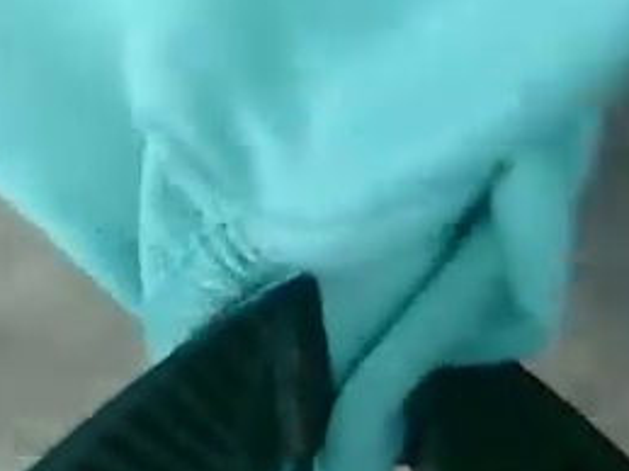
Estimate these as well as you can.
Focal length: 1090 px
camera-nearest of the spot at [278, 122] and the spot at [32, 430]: The spot at [278, 122]
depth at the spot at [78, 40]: 14 centimetres
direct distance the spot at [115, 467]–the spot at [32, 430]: 13 centimetres
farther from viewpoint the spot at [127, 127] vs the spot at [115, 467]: The spot at [127, 127]
